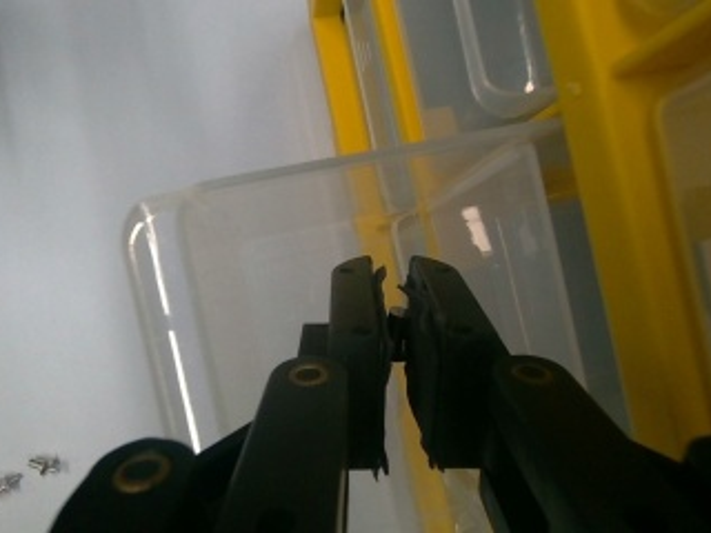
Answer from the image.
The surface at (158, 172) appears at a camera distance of 27.0 cm.
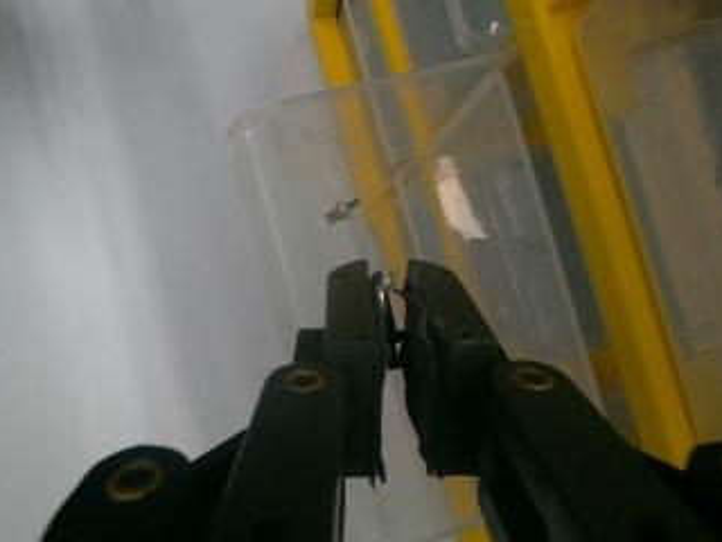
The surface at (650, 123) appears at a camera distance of 12.4 cm.
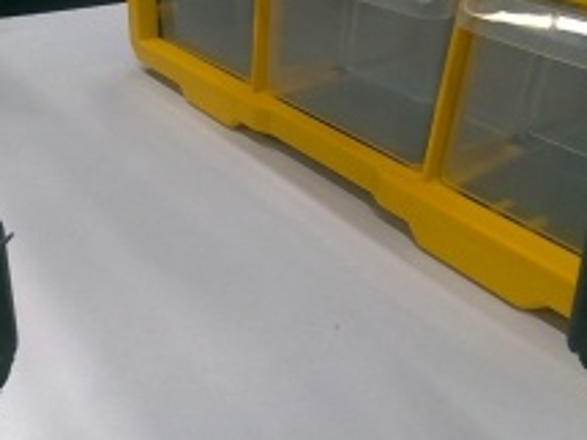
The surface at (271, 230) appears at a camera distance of 26.6 cm.
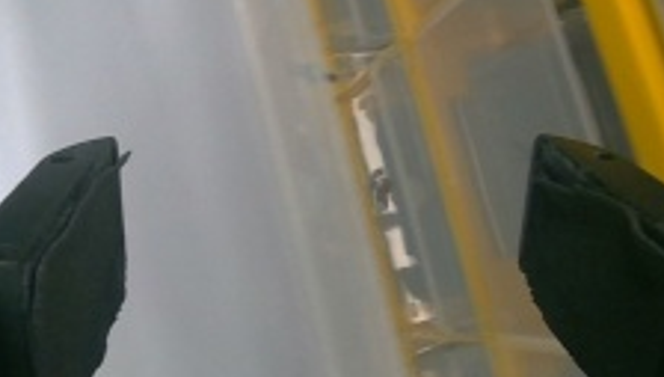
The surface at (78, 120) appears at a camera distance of 31.3 cm.
